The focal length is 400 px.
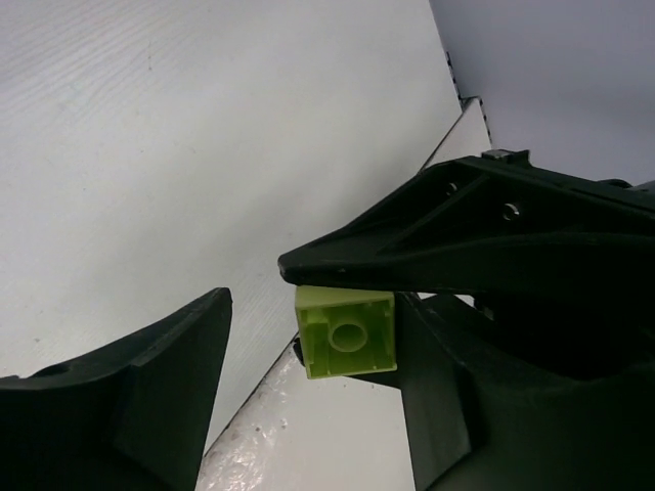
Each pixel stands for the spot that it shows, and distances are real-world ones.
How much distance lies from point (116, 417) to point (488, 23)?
65.7cm

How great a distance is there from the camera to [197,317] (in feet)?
0.36

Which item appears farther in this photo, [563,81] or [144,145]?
[563,81]

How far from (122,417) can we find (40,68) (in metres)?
0.28

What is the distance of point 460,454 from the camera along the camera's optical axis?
7.4 cm

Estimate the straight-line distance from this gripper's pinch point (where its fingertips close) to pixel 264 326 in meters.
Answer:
0.28

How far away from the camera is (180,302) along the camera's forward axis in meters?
0.35

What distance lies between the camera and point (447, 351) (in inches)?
3.42

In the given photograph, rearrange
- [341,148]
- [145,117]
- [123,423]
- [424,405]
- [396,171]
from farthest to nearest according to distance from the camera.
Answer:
[396,171], [341,148], [145,117], [424,405], [123,423]

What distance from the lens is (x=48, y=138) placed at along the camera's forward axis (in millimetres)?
263

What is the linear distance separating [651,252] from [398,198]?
0.264ft

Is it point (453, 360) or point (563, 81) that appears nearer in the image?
point (453, 360)

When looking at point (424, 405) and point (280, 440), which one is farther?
point (280, 440)

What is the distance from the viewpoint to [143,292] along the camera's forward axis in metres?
0.32

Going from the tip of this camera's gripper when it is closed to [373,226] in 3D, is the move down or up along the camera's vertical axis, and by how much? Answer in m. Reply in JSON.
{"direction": "up", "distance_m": 0.027}

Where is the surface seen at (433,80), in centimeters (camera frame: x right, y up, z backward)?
(15.6, 24.3, -56.3)

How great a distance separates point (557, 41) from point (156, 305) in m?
0.59

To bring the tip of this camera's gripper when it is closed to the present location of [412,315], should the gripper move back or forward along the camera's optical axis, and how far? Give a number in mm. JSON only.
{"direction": "back", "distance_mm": 34}

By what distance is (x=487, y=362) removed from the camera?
0.265 feet

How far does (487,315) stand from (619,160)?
0.59 metres

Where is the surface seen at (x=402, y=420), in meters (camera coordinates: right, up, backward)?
(0.127, -0.271, -0.638)

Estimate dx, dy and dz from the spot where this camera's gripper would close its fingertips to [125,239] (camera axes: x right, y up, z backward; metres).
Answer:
(-0.147, 0.026, -0.157)

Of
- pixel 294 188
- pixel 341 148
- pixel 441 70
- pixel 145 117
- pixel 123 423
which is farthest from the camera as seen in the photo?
pixel 441 70

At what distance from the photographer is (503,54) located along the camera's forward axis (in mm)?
577

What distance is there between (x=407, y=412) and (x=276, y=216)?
306 millimetres

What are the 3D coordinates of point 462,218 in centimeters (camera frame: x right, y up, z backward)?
(4.8, 1.2, -13.8)

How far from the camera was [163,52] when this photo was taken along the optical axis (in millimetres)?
306
